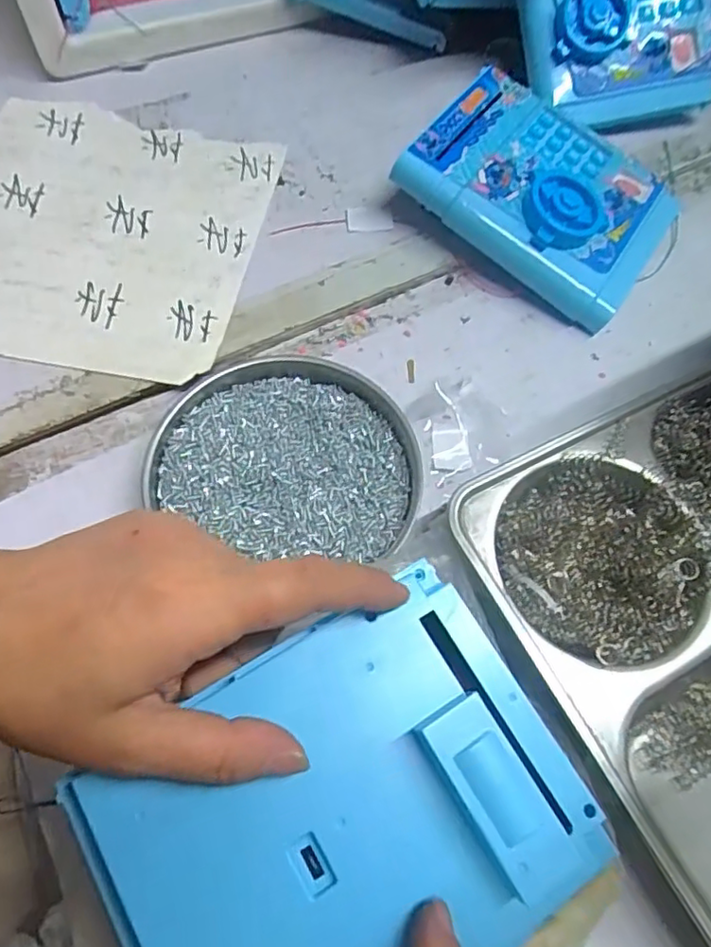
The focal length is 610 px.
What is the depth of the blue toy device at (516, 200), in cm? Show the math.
Endpoints: (437, 116), (642, 271)
True span: about 16.4 cm
Span in the image = sqrt((642 - 437)^2 + (271 - 116)^2) = 257 px
Depth = focal length * true span / span in the image = 610 * 16.4 / 257 = 38.9 cm
